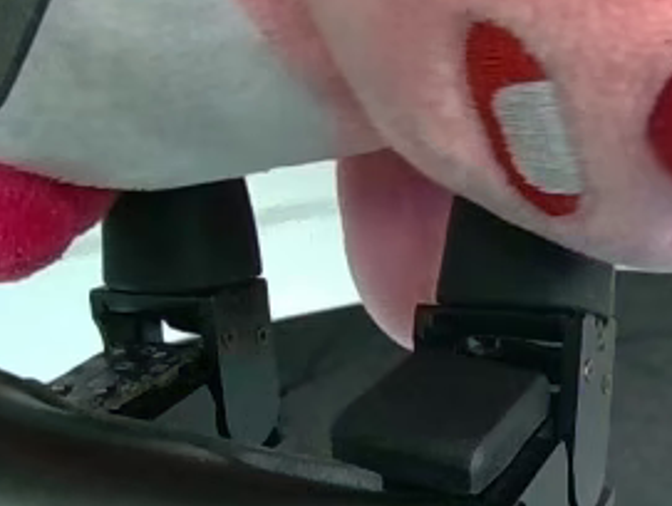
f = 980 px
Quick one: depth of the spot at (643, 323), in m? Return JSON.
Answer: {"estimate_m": 0.870}
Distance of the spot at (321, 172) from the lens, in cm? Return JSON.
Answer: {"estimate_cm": 39.8}
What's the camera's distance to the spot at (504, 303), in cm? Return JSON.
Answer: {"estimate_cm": 12.4}
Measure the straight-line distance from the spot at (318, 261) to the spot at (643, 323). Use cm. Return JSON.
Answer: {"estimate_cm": 51.6}
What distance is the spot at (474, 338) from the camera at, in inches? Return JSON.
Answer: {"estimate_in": 4.9}
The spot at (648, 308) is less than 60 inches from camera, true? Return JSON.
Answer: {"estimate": true}
